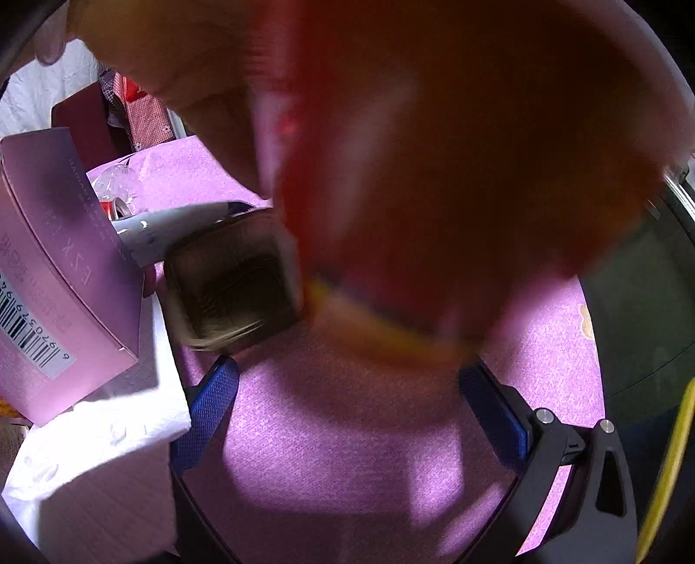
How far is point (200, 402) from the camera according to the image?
7.5 cm

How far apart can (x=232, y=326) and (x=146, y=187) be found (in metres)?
0.22

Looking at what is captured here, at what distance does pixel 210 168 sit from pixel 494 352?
265 mm

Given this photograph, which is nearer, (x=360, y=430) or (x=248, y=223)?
(x=360, y=430)

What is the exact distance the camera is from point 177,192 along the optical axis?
19.7 centimetres

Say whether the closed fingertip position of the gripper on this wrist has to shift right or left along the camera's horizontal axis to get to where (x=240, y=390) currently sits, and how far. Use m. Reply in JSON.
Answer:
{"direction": "left", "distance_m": 0.048}

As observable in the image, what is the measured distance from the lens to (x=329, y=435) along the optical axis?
0.318 ft

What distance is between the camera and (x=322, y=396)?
0.11 meters

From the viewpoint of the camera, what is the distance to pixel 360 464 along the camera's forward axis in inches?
3.53

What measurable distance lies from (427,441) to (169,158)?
34.0cm

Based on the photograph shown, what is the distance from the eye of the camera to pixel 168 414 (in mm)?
61

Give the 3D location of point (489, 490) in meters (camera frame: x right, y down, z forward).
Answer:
(0.063, 0.089, 0.077)

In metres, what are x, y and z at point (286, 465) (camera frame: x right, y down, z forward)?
(-0.024, 0.073, 0.089)

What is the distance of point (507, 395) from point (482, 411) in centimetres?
1.4

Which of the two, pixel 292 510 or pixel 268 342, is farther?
pixel 268 342

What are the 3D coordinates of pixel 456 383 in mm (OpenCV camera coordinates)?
(50, 44, 108)

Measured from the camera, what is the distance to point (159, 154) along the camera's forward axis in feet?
0.76

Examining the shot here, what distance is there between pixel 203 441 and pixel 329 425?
0.05 metres

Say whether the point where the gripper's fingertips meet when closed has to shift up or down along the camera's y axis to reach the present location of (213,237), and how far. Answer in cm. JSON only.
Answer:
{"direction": "up", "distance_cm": 6.0}

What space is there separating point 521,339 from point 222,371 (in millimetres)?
143

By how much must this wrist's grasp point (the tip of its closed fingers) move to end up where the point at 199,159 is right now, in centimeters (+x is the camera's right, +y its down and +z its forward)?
(-15.0, -16.5, 9.1)

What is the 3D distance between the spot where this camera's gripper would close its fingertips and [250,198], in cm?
13.4

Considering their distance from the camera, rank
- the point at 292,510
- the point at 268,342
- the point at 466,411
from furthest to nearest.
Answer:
the point at 268,342 → the point at 466,411 → the point at 292,510

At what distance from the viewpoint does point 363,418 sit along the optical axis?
0.10 m

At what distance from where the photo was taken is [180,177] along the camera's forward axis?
210 millimetres

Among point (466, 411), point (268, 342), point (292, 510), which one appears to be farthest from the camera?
point (268, 342)
